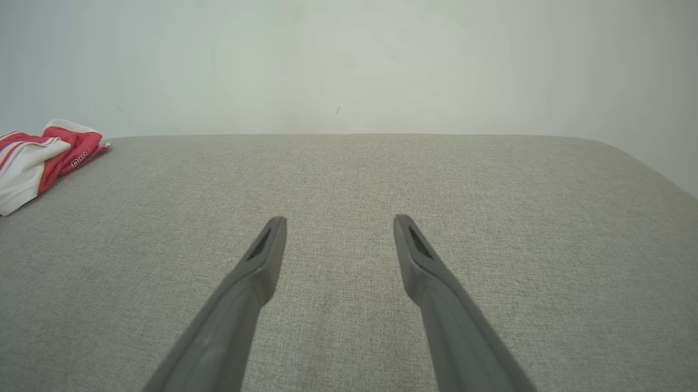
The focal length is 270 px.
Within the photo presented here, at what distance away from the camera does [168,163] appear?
1.258ft

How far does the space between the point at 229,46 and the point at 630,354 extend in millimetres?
756

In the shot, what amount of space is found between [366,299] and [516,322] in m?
0.105

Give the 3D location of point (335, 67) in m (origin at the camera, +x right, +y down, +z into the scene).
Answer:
(-0.029, -0.320, 0.564)

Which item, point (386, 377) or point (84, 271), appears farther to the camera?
point (84, 271)

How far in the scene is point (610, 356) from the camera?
160mm

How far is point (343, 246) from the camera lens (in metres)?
0.236

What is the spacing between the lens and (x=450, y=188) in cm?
29.5

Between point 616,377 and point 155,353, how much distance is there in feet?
0.989

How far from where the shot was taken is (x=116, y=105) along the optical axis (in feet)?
2.244

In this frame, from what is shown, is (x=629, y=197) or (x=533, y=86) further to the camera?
(x=533, y=86)

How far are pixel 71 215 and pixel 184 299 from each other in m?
0.221

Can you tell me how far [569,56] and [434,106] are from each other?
0.261 metres

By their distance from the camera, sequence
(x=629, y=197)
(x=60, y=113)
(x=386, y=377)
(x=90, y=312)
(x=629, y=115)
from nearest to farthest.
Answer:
(x=386, y=377) → (x=90, y=312) → (x=629, y=197) → (x=629, y=115) → (x=60, y=113)

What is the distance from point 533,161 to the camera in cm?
34.6

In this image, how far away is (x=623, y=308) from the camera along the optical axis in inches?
7.11

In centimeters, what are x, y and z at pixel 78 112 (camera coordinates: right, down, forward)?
(-76.2, -29.6, 71.2)

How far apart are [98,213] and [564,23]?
78.7 centimetres

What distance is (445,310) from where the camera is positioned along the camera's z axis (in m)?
0.071

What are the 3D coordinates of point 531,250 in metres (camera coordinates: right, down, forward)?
(0.156, 0.028, 0.223)

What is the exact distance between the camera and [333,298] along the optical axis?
202 mm

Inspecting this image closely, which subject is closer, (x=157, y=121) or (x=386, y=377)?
(x=386, y=377)

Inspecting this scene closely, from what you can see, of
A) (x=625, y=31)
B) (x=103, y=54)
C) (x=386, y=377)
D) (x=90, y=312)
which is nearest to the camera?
(x=386, y=377)
